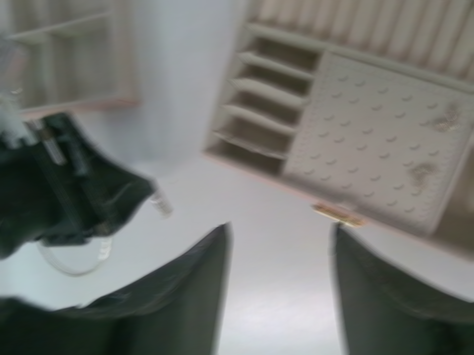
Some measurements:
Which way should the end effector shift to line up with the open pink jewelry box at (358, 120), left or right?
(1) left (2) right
(2) right
